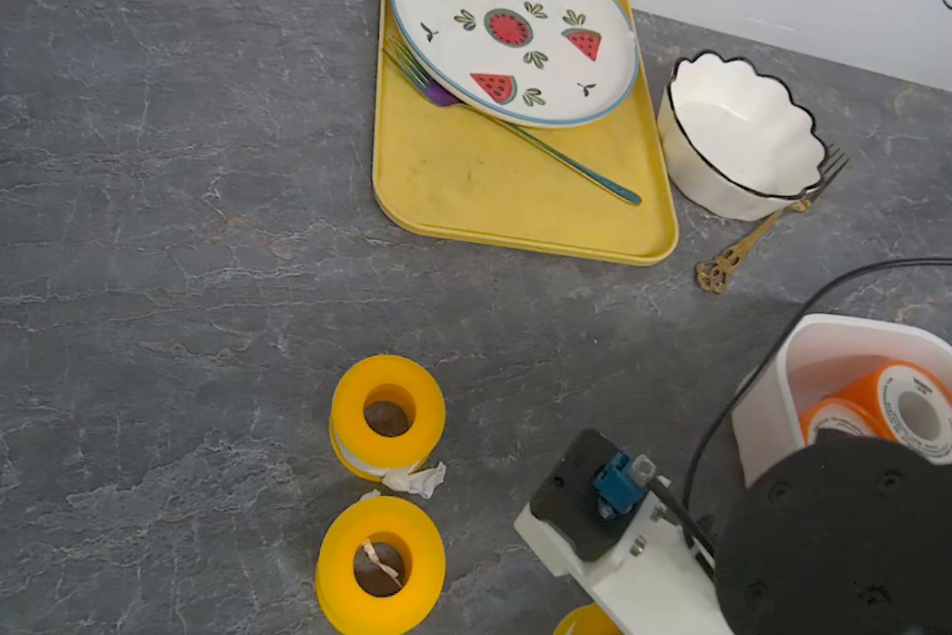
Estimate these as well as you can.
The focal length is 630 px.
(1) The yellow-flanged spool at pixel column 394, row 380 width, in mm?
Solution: About 57 mm across.
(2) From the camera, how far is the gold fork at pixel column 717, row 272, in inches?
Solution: Roughly 18.2 in.
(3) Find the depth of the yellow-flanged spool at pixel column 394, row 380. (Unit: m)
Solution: 0.329 m.
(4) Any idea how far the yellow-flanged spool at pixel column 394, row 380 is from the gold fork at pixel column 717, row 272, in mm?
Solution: It's about 264 mm.
